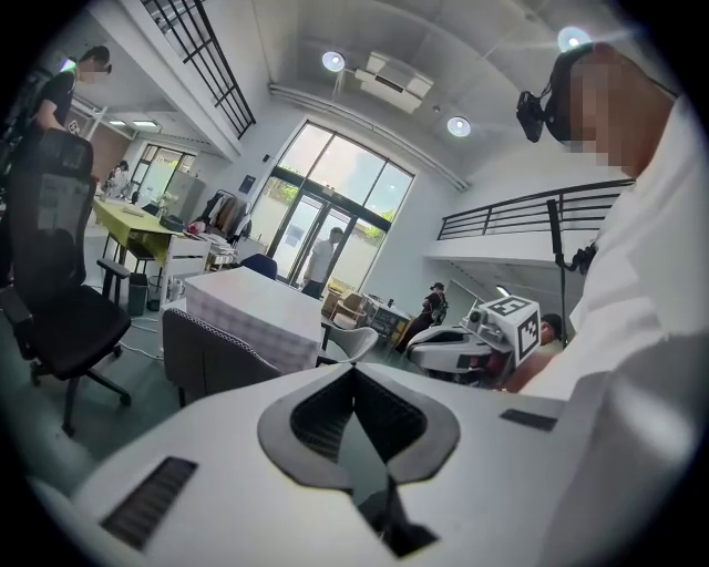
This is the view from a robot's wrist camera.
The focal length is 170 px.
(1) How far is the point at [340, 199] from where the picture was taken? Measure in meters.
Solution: About 4.001 meters
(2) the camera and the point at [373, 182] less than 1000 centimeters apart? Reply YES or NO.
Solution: YES
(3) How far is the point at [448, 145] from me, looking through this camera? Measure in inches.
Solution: About 145.7 inches
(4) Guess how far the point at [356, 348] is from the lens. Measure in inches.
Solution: About 46.0 inches
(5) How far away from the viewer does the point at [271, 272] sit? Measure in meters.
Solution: About 1.732 meters
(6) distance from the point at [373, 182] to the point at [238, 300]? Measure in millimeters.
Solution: About 4504 millimeters
